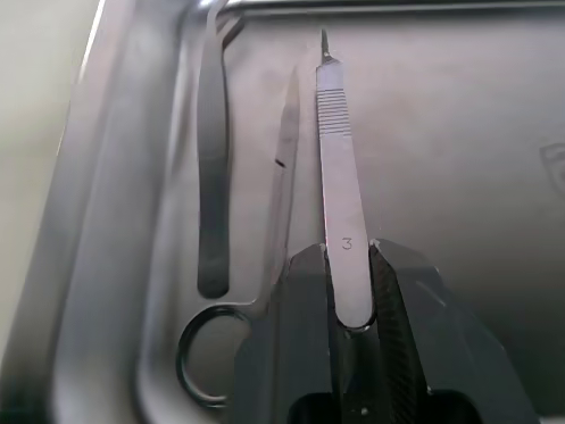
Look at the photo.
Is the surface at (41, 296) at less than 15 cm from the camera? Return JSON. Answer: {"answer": true}
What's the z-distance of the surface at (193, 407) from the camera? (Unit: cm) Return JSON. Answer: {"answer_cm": 10}
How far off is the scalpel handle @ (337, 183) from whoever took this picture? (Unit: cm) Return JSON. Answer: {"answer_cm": 11}
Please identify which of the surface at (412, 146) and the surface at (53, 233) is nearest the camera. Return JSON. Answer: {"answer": "surface at (53, 233)"}
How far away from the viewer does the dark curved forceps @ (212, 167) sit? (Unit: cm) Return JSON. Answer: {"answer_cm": 14}
